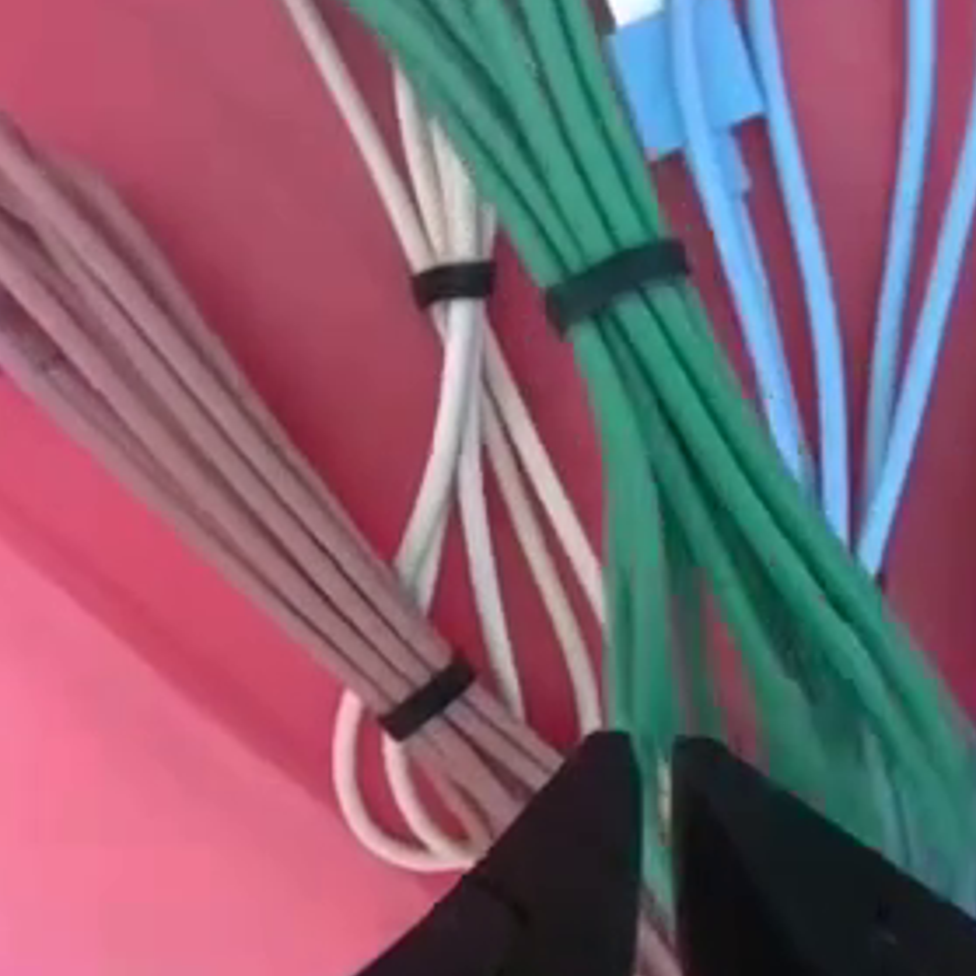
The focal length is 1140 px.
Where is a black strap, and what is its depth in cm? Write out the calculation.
Pixel: (652, 264)
Opposite edges: (547, 313), (680, 249)
Size in pixels = √((680 - 547)² + (313 - 249)²) = 148 px
True size ≈ 1.7 cm
Distance from the camera = focal length × true size / size in pixels = 1140 × 1.7 / 148 = 13.1 cm
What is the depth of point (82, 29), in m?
0.144
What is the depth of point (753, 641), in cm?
14.1
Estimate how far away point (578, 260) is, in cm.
13.4
